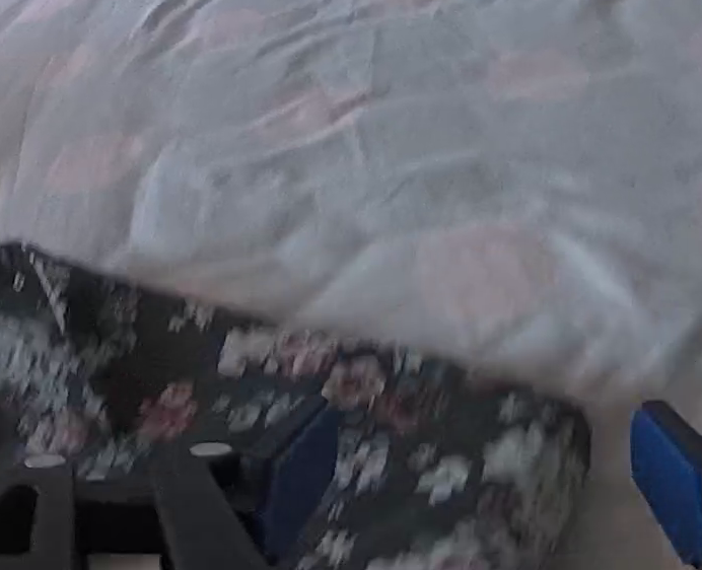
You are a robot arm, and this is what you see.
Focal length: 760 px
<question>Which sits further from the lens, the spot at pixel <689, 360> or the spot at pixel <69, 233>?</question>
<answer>the spot at pixel <69, 233></answer>
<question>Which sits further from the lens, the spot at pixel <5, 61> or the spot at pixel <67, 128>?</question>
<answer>the spot at pixel <5, 61></answer>
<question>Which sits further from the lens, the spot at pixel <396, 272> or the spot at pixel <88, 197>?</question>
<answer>the spot at pixel <88, 197></answer>
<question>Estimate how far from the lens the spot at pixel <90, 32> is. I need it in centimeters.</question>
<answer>about 65 cm</answer>
